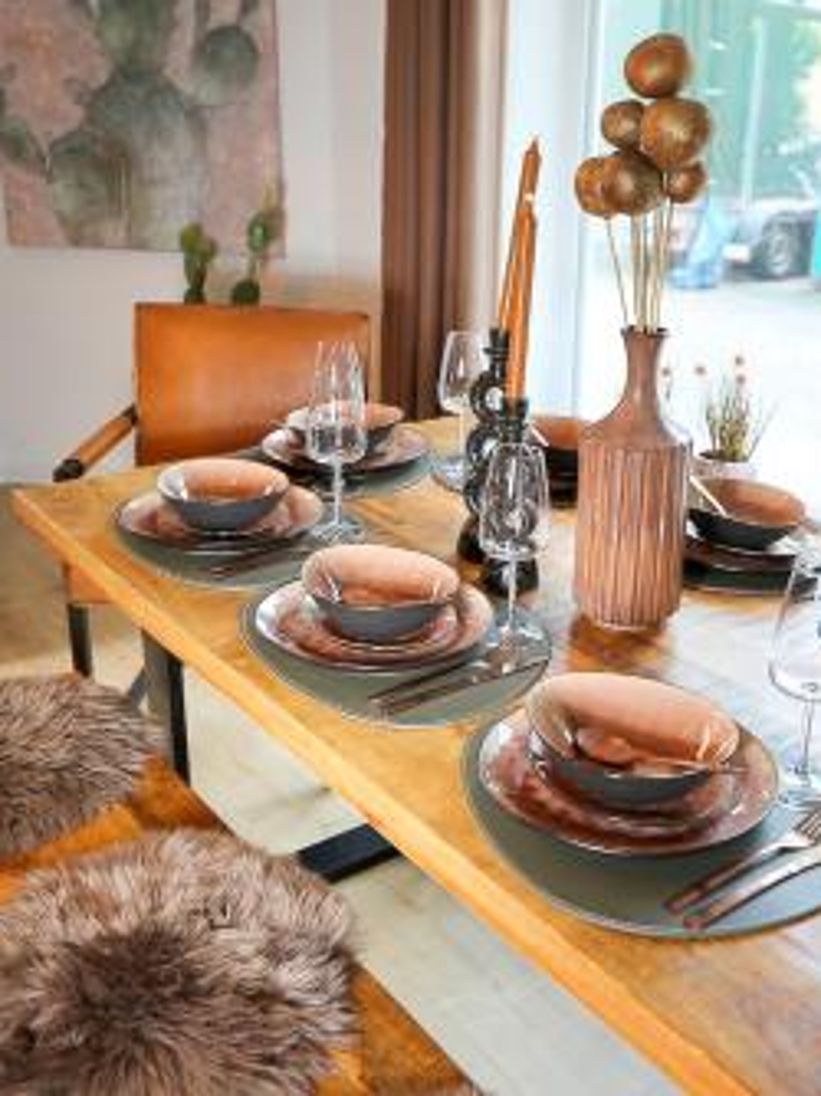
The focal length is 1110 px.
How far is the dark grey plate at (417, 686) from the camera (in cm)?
116.3
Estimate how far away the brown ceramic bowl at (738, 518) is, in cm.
159.4
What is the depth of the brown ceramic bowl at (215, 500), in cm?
162.4
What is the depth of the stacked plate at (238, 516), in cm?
152.5
